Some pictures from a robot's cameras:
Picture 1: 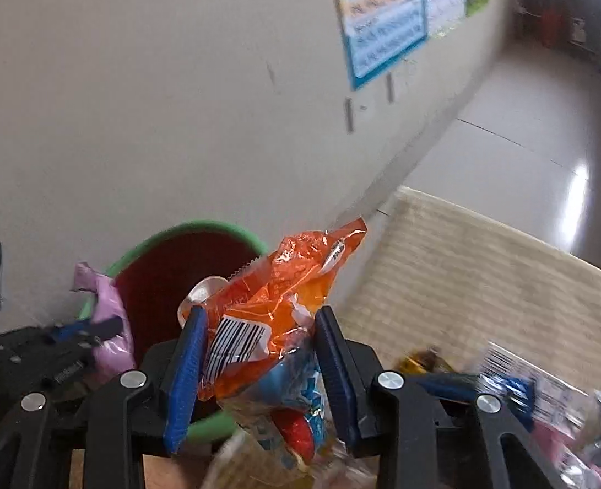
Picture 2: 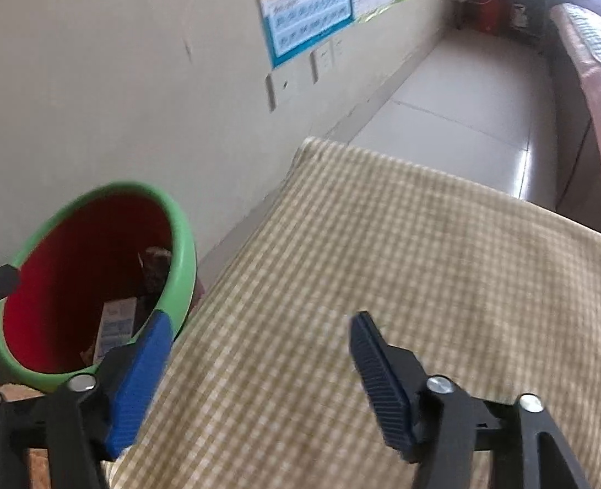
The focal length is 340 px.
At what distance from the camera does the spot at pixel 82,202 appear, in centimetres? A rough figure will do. Looks like 34 cm.
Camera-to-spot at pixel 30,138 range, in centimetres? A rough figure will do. That's 32 cm.
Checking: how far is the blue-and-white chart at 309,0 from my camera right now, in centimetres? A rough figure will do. Looks like 63 cm.
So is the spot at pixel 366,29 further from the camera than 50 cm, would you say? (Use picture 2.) Yes.
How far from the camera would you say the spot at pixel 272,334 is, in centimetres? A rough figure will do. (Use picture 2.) The spot at pixel 272,334 sits about 25 cm away.
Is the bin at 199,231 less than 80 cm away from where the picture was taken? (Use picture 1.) Yes.
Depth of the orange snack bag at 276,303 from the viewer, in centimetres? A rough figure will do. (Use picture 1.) It's 12 cm away.
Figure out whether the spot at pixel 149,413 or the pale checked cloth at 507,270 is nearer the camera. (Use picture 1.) The spot at pixel 149,413.
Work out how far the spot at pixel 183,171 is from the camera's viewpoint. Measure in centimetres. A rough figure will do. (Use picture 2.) It's roughly 58 cm from the lens.
